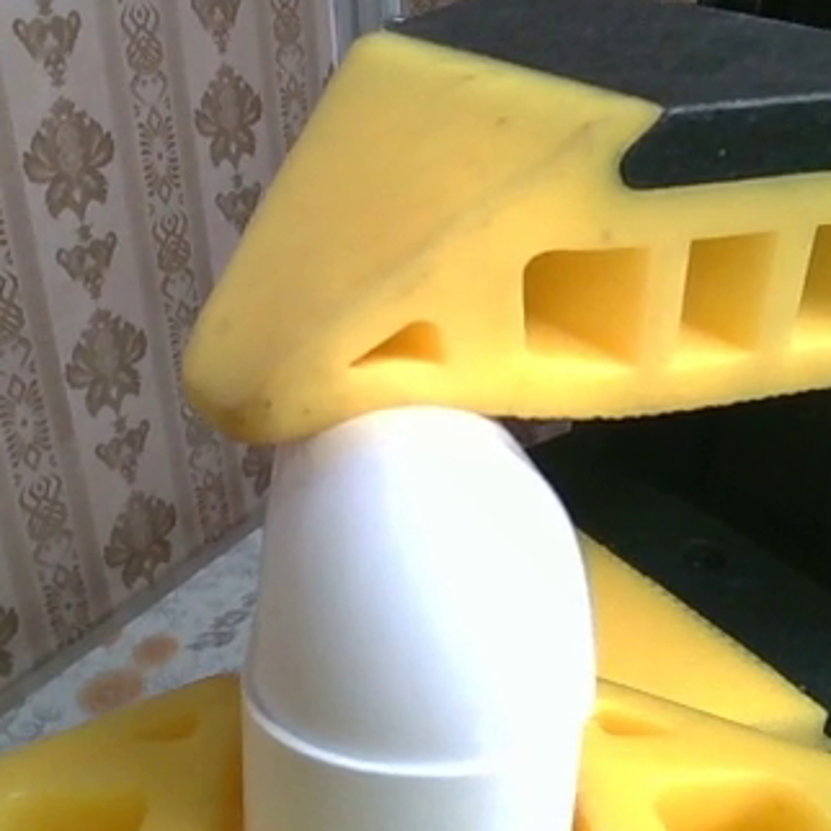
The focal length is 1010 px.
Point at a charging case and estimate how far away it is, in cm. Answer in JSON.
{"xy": [416, 685], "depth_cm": 5.3}
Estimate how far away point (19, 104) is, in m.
0.578
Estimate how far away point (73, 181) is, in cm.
61.7
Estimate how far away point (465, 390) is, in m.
0.075
